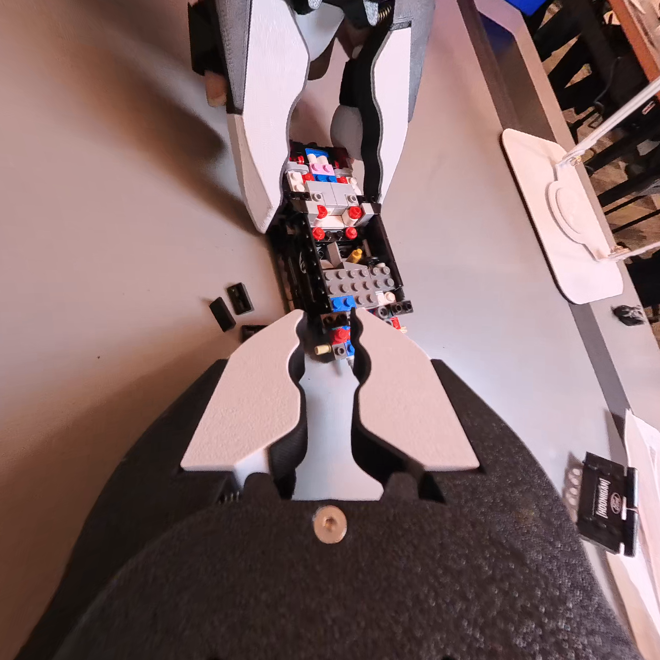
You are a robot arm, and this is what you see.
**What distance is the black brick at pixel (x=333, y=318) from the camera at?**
144 millimetres.

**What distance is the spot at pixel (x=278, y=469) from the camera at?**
71 millimetres.

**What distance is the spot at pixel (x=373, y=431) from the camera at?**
70 millimetres.

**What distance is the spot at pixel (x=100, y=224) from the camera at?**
131 millimetres.

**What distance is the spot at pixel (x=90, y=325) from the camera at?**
120 millimetres.

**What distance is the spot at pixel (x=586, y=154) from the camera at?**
2531 millimetres.

